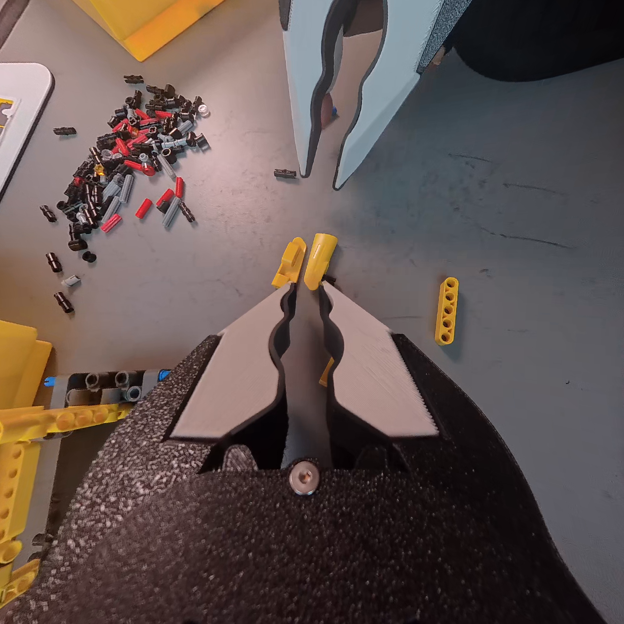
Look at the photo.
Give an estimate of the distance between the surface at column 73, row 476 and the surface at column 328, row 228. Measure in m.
Approx. 0.198 metres.
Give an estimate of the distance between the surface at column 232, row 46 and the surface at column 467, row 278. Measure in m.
Approx. 0.279 metres.
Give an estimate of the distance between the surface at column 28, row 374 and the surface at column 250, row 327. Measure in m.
Approx. 0.167 metres.
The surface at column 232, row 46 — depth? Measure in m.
Approx. 0.231 metres.
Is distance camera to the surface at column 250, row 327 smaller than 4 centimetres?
No.
